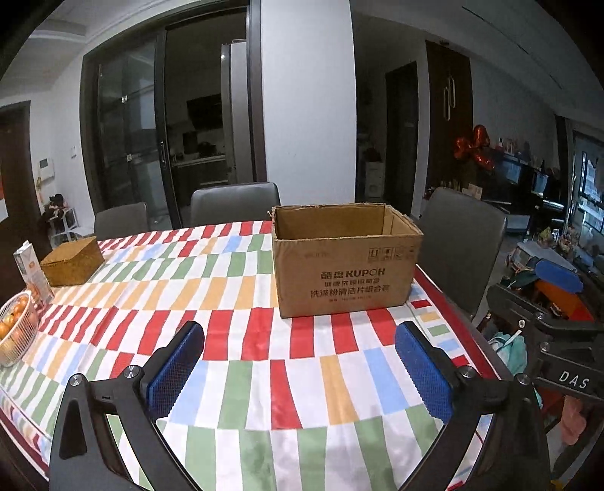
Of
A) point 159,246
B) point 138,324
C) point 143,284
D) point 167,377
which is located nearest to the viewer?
point 167,377

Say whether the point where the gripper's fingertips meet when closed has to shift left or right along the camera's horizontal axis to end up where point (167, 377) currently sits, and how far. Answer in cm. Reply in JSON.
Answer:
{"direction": "left", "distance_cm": 5.0}

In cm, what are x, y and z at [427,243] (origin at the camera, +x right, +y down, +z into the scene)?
(51.7, -5.3, 83.0)

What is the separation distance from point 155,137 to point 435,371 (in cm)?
187.7

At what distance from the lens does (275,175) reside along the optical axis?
1.437m

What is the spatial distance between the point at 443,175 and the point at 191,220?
2.588 m

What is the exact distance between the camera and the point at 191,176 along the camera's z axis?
10.332 ft

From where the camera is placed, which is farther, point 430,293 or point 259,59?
point 259,59

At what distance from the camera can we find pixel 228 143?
1538 mm

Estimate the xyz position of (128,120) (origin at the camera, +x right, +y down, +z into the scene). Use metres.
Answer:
(-1.296, -1.041, 1.175)

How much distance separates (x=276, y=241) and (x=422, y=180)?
8.695 feet

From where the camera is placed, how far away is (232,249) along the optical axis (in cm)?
61.2

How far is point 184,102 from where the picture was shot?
2704 millimetres

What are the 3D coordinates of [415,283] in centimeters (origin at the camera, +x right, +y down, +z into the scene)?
(25.0, 5.7, 45.3)

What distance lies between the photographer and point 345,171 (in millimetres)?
1457

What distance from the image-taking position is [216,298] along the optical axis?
0.438 meters

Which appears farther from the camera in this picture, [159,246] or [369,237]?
[159,246]

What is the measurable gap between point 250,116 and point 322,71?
0.551 metres

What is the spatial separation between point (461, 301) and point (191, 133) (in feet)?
13.001

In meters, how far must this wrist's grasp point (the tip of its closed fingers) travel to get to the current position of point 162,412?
0.089

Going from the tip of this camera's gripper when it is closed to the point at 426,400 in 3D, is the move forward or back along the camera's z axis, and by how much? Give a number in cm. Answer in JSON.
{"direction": "back", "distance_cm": 6.1}

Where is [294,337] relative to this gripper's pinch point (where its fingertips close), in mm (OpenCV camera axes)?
(-7, 92, 219)

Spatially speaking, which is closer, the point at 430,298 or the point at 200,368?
the point at 200,368

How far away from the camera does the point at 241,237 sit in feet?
2.232

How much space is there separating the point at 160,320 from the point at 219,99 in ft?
11.754

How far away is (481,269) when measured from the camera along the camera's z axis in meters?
0.590

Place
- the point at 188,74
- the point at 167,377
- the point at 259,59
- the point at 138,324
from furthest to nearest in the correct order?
the point at 188,74, the point at 259,59, the point at 138,324, the point at 167,377
